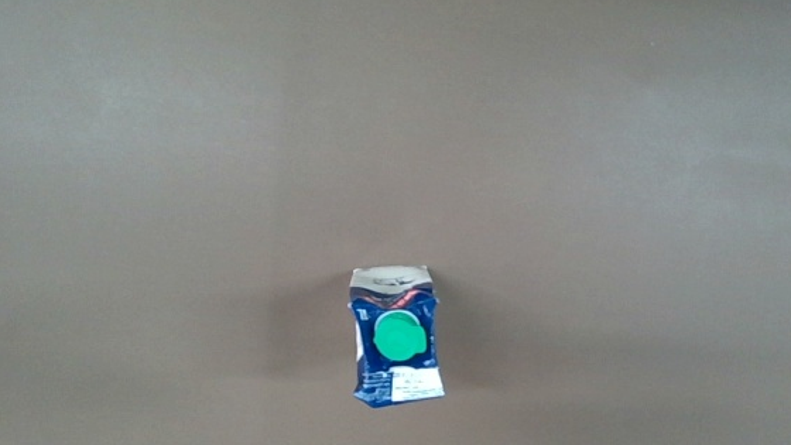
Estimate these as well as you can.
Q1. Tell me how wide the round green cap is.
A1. ~3.4 centimeters

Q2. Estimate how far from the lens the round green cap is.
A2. ~37.8 centimeters

